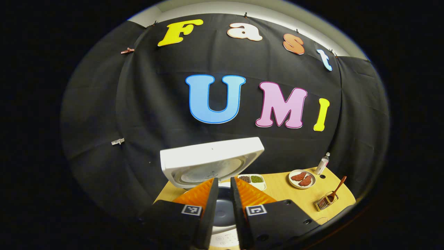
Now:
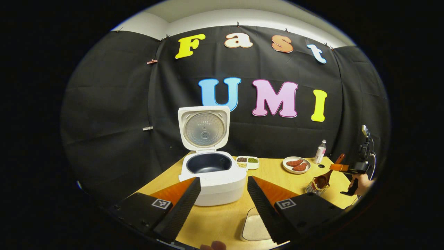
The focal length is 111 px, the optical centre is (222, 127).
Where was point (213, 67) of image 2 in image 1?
[208, 60]
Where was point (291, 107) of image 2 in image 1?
[298, 117]
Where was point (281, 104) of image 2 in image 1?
[289, 114]
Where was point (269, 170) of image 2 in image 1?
[276, 187]
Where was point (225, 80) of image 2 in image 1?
[224, 79]
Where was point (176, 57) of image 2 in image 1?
[159, 44]
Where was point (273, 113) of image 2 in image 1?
[279, 123]
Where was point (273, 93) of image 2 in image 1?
[282, 100]
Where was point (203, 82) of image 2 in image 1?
[192, 78]
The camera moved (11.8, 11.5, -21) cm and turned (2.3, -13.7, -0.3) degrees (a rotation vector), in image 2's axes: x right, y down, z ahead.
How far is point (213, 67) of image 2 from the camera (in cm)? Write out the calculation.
In image 1: (208, 60)
Lens distortion: too large to triangulate
Estimated depth ≈ 72.5 cm
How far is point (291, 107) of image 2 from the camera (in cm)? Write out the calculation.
In image 1: (298, 117)
Lens distortion: too large to triangulate
Estimated depth ≈ 68.2 cm
